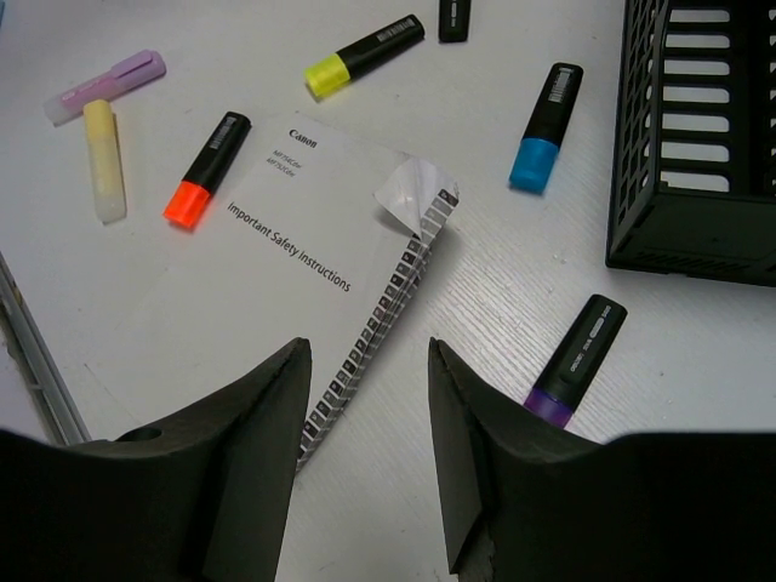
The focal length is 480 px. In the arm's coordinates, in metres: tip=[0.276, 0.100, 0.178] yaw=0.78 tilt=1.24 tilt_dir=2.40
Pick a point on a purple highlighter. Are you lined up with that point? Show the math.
Purple highlighter: pixel (559, 391)
Where the gripper would land if it went straight down: (421, 411)
Offset right in the picture: about 0.084 m
Offset up in the picture: about 0.008 m
Picture right, in the arm's axes = (cos(yaw), sin(yaw)) = (cos(0.78), sin(0.78)) = (0.711, 0.703)
Picture up, in the arm's axes = (-sin(yaw), cos(yaw)) = (-0.703, 0.711)
Move = offset right * picture right + offset up * picture up = 0.084 * (0.711, 0.703) + 0.008 * (-0.703, 0.711) = (0.054, 0.065) m
Goal = tip + move = (0.276, 0.100) + (0.054, 0.065) = (0.330, 0.165) m
Length of the move = sqrt(0.054^2 + 0.065^2) = 0.085 m
Lined up (within 0.02 m)? 0.085 >= 0.02, so no
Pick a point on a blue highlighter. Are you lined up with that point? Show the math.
Blue highlighter: pixel (542, 138)
Where the gripper would land if it went straight down: (421, 411)
Offset right in the picture: about 0.092 m
Offset up in the picture: about 0.184 m
Picture right, in the arm's axes = (cos(yaw), sin(yaw)) = (cos(0.78), sin(0.78)) = (0.711, 0.703)
Picture up, in the arm's axes = (-sin(yaw), cos(yaw)) = (-0.703, 0.711)
Move = offset right * picture right + offset up * picture up = 0.092 * (0.711, 0.703) + 0.184 * (-0.703, 0.711) = (-0.064, 0.196) m
Goal = tip + move = (0.276, 0.100) + (-0.064, 0.196) = (0.212, 0.296) m
Length of the move = sqrt((-0.064)^2 + 0.196^2) = 0.206 m
Lined up (within 0.02 m)? 0.206 >= 0.02, so no
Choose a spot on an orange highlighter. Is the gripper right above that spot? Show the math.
Orange highlighter: pixel (184, 211)
Where the gripper would land if it went straight down: (421, 411)
Offset right in the picture: about -0.180 m
Offset up in the picture: about 0.153 m
Picture right, in the arm's axes = (cos(yaw), sin(yaw)) = (cos(0.78), sin(0.78)) = (0.711, 0.703)
Picture up, in the arm's axes = (-sin(yaw), cos(yaw)) = (-0.703, 0.711)
Move = offset right * picture right + offset up * picture up = -0.180 * (0.711, 0.703) + 0.153 * (-0.703, 0.711) = (-0.236, -0.018) m
Goal = tip + move = (0.276, 0.100) + (-0.236, -0.018) = (0.040, 0.082) m
Length of the move = sqrt((-0.236)^2 + (-0.018)^2) = 0.237 m
Lined up (within 0.02 m)? 0.237 >= 0.02, so no
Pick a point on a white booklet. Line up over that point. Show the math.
White booklet: pixel (311, 251)
Where the gripper would land if it went straight down: (421, 411)
Offset right in the picture: about -0.076 m
Offset up in the picture: about 0.111 m
Picture right, in the arm's axes = (cos(yaw), sin(yaw)) = (cos(0.78), sin(0.78)) = (0.711, 0.703)
Picture up, in the arm's axes = (-sin(yaw), cos(yaw)) = (-0.703, 0.711)
Move = offset right * picture right + offset up * picture up = -0.076 * (0.711, 0.703) + 0.111 * (-0.703, 0.711) = (-0.132, 0.025) m
Goal = tip + move = (0.276, 0.100) + (-0.132, 0.025) = (0.144, 0.125) m
Length of the move = sqrt((-0.132)^2 + 0.025^2) = 0.134 m
Lined up already (within 0.02 m)? 0.134 >= 0.02, so no
